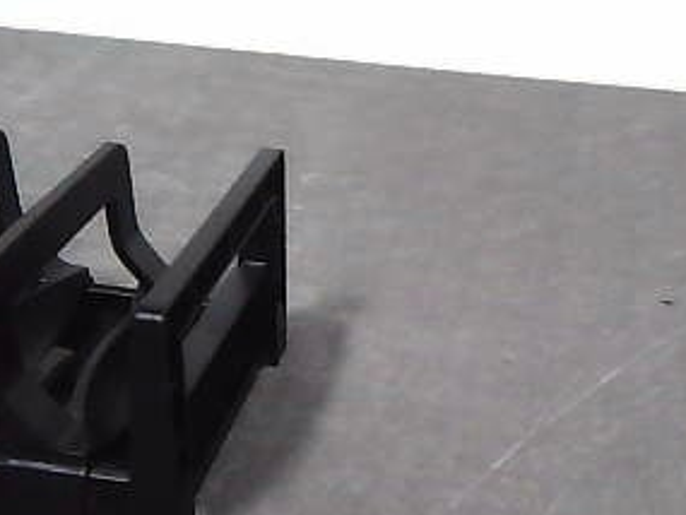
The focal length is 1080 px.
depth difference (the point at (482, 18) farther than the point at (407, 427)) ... 0.34 meters
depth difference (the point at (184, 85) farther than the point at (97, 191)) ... 0.30 meters
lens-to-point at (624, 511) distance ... 0.32 meters
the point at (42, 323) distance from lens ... 0.36 meters
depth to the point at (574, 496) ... 0.33 meters
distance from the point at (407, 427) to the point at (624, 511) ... 0.08 meters
